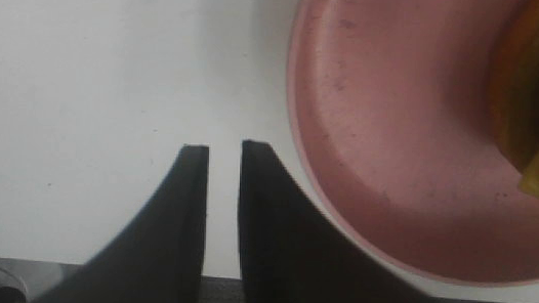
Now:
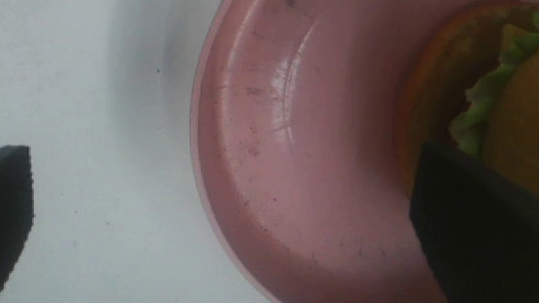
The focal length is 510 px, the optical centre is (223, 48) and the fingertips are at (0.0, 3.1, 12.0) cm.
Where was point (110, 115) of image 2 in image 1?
[198, 37]
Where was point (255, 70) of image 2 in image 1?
[353, 2]
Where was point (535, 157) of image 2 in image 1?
out of view
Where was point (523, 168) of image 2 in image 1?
out of view
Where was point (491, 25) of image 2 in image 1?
out of view
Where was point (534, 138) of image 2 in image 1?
out of view
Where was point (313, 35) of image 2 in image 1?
out of view
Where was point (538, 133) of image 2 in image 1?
out of view
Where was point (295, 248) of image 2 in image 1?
[368, 183]
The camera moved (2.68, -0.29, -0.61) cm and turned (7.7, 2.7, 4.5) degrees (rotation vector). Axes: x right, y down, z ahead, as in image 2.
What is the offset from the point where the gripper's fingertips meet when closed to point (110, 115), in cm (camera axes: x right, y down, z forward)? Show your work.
In image 1: (198, 37)
Lens distortion: small
With the camera's turn undone = (198, 37) rotated by (-7.7, -2.7, -4.5) degrees = (176, 109)
Parallax in x = 176 - 110 = 66 px
Pixels from centre = 176 - 223 = -47 px
Depth = (focal length * move right - pixels from centre * move ahead) / parallax = (510 * 2.68 - (-47) * (-0.61)) / 66 = (1366.8 - 28.67) / 66 = 1338.13 / 66 = 20.3 cm
Right of the camera = (x - centre x) * depth / focal length = (110 - 223) * 20.3 / 510 = -4.5 cm
Down from the camera = (y - centre y) * depth / focal length = (115 - 48) * 20.3 / 510 = 2.7 cm
From the fingertips = (right, down, depth) - fingertips = (-4.5, 2.7, 20.3) - (0.0, 3.1, 12.0) = (-4.5, -0.4, 8.3) cm
If I closed now, would that point be between the fingertips? no
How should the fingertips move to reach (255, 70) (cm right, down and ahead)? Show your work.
In image 1: (353, 2)
Lens distortion: small
With the camera's turn undone = (353, 2) rotated by (-7.7, -2.7, -4.5) degrees = (326, 62)
Parallax in x = 326 - 255 = 71 px
Pixels from centre = 326 - 223 = 103 px
Depth = (focal length * move right - pixels from centre * move ahead) / parallax = (510 * 2.68 - 103 * (-0.61)) / 71 = (1366.8 - (-62.83)) / 71 = 1429.63 / 71 = 20.1 cm
Right of the camera = (x - centre x) * depth / focal length = (255 - 223) * 20.1 / 510 = 1.3 cm
Down from the camera = (y - centre y) * depth / focal length = (70 - 48) * 20.1 / 510 = 0.9 cm
From the fingertips = (right, down, depth) - fingertips = (1.3, 0.9, 20.1) - (0.0, 3.1, 12.0) = (1.3, -2.2, 8.1) cm
If I closed now, would that point be between the fingertips? no
